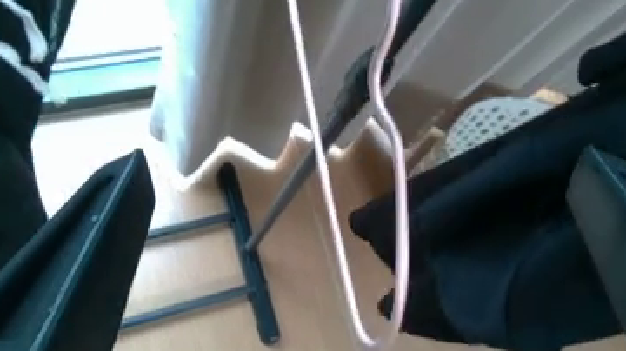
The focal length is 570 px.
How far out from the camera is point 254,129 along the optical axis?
3.720 feet

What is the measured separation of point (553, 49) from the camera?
0.970m

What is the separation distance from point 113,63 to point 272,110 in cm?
40.1

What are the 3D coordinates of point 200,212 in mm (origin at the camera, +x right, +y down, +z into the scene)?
(-244, 82, 1233)

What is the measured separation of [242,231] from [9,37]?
3.017ft

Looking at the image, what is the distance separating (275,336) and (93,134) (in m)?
0.584

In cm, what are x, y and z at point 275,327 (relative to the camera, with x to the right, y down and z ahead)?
(-7.8, 31.5, 116.2)

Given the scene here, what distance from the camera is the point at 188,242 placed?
1205 millimetres

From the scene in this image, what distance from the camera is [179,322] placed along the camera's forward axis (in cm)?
113.5

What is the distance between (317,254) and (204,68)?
572 millimetres

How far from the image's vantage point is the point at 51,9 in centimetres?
42.1

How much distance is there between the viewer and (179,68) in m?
0.842

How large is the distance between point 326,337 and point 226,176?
0.412m

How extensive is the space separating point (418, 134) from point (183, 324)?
2.135 feet

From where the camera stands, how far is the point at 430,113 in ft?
3.851

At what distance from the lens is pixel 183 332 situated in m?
1.130

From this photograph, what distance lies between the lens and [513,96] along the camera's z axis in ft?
3.705

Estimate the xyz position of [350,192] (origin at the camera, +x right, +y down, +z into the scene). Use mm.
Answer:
(87, 40, 1337)
